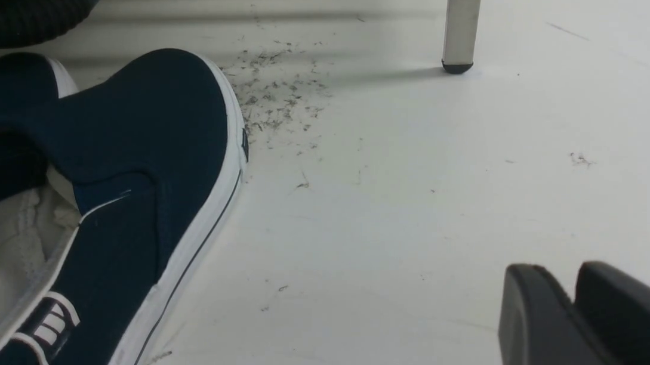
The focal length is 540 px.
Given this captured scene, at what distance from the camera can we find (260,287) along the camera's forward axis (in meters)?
0.263

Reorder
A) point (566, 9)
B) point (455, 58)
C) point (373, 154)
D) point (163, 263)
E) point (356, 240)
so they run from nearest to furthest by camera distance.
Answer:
1. point (163, 263)
2. point (356, 240)
3. point (373, 154)
4. point (455, 58)
5. point (566, 9)

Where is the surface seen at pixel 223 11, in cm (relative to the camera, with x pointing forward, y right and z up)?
(47.0, -8.8, 14.9)

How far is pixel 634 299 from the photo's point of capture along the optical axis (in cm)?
9.9

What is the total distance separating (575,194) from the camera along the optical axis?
0.970 ft

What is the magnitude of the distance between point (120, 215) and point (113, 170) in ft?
0.068

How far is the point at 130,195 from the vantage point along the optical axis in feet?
0.745

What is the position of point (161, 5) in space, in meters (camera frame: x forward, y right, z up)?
(0.484, -0.146, 0.158)

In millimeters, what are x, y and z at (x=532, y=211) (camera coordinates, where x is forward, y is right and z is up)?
(288, 111, -15)

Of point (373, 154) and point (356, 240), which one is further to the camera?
point (373, 154)

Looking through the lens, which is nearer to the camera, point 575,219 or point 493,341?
point 493,341

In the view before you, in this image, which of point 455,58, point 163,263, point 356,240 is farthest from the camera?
point 455,58

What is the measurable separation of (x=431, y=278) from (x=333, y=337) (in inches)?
2.22

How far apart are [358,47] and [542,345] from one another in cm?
35.8

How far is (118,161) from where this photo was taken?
231 mm

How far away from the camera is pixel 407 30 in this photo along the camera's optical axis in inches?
16.99

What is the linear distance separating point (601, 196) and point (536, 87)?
105mm

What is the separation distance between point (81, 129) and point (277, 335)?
0.123 meters

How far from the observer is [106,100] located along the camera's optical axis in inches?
10.11

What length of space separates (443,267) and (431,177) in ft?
0.209

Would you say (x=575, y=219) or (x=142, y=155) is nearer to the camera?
(x=142, y=155)

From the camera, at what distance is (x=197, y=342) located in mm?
243

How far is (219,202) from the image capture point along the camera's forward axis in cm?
27.9
